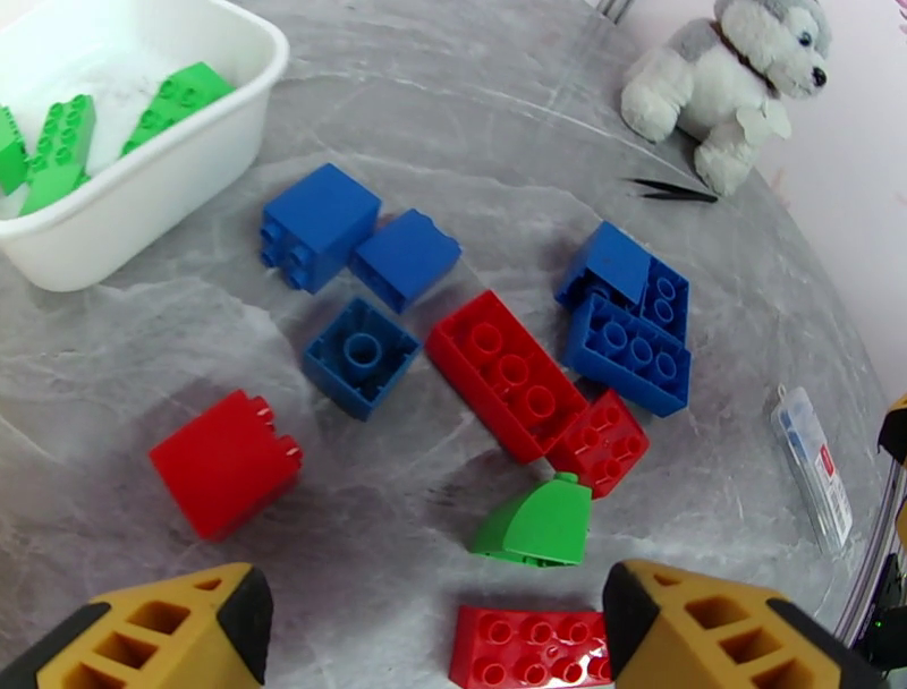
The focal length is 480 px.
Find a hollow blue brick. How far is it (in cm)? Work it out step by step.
Location: (361, 357)
Opposite edges: (327, 395), (388, 319)
Size in pixels = √((388 - 327)² + (395 - 319)²) = 97 px
True size ≈ 3.6 cm
Distance = focal length · true size / size in pixels = 480 · 3.6 / 97 = 17.8 cm
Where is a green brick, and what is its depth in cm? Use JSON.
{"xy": [191, 90], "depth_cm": 16.2}
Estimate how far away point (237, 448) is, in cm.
13.3
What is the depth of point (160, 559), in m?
0.14
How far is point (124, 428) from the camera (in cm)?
14.9
